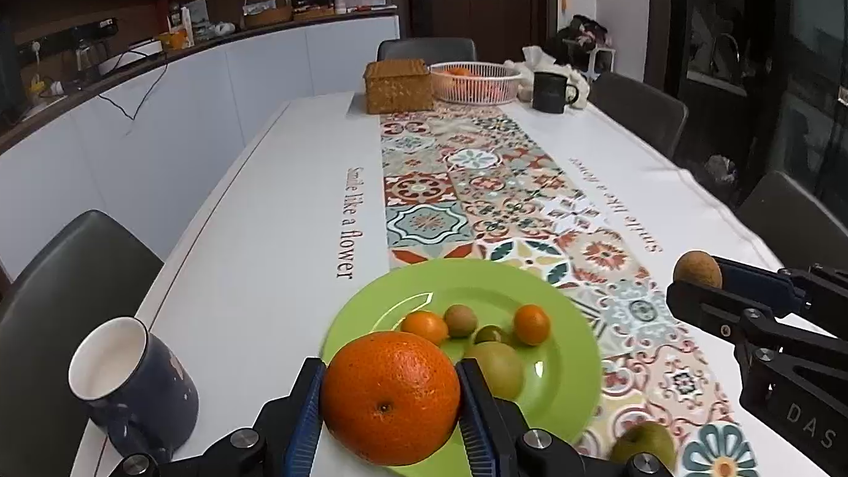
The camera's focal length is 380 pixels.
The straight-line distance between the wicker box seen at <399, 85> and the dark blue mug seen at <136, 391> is 80.6 cm.
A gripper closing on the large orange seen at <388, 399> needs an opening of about 3.8 cm.
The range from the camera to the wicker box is 79.7 cm.
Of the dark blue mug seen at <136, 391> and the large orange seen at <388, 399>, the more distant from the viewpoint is the dark blue mug.
